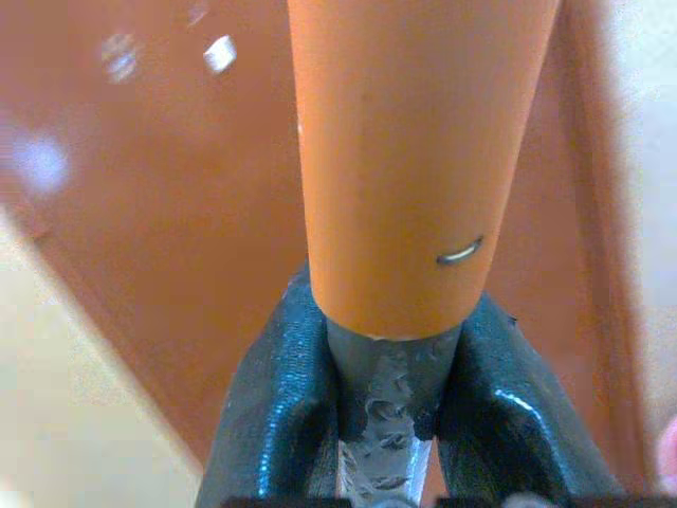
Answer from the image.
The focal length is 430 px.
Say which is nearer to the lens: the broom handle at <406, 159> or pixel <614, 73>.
The broom handle at <406, 159> is nearer.
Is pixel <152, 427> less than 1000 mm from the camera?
yes
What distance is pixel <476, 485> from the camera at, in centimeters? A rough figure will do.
Roughly 6 cm.
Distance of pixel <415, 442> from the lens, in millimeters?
Its depth is about 77 mm.
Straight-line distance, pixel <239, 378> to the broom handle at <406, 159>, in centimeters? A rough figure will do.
Straight line: 4 cm.
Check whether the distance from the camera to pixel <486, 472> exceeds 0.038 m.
yes
